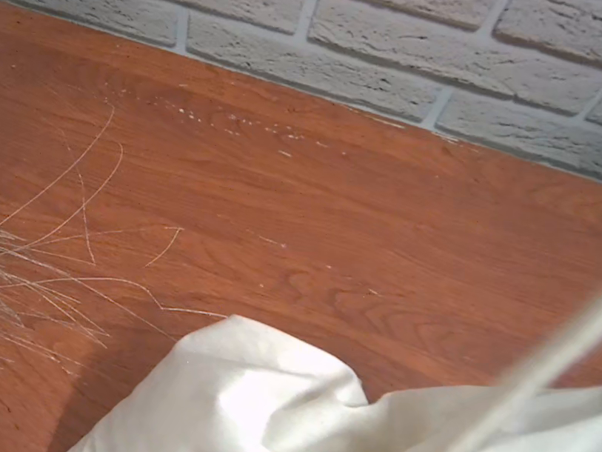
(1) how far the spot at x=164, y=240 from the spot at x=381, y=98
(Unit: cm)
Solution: approx. 29.2 centimetres
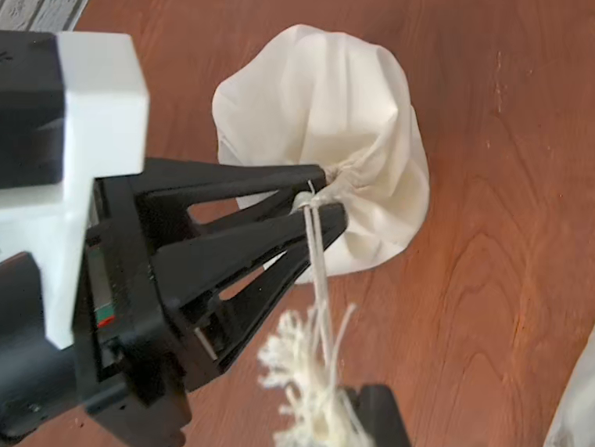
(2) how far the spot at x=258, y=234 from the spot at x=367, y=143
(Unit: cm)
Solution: approx. 8.5 centimetres
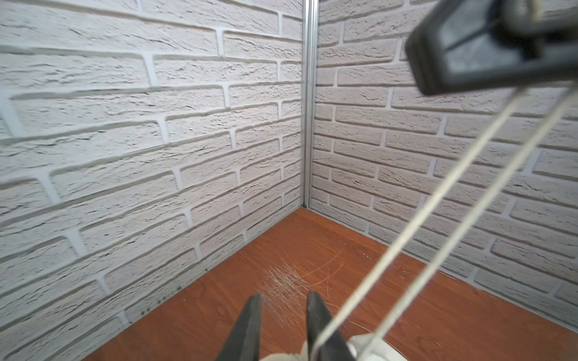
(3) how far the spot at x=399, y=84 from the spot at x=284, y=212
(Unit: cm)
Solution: approx. 48.1 centimetres
